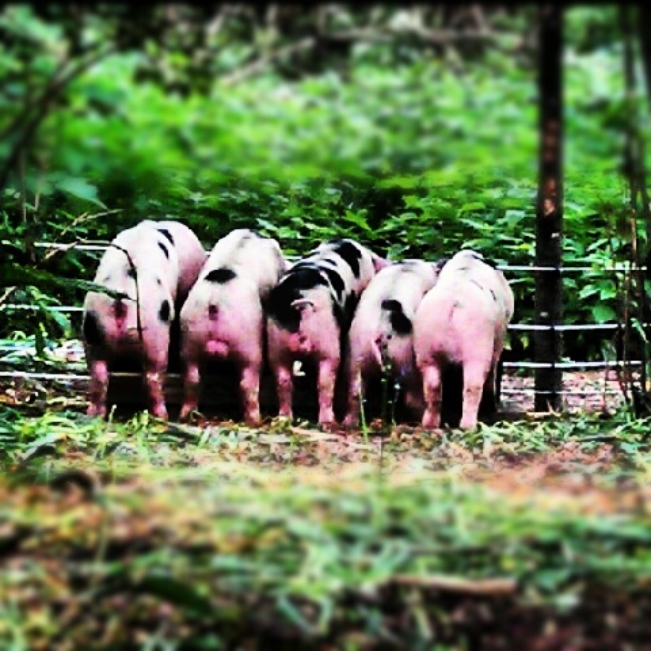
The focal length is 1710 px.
[request] Guess the length of the tree branch at column 459, row 585. In feet, please. Digits only.
[reply] 0.9
[request] Tell me how far into the scene the tree branch at column 459, row 585 sits, measured from the camera. In feet, please. Digits only.
[reply] 12.0
